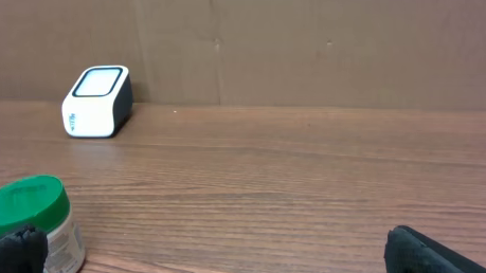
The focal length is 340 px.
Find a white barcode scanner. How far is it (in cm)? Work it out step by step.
Position in the image: (100, 97)
Edges: (64, 101), (132, 101)
Size in pixels = 132 - 64 = 68 px
Real size ≈ 11.4 cm
Distance = focal length · real size / size in pixels = 340 · 11.4 / 68 = 57.0 cm
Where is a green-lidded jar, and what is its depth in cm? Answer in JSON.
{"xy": [31, 201], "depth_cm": 28.7}
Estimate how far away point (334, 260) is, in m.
0.311
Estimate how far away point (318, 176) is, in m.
0.428
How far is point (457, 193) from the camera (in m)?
0.380
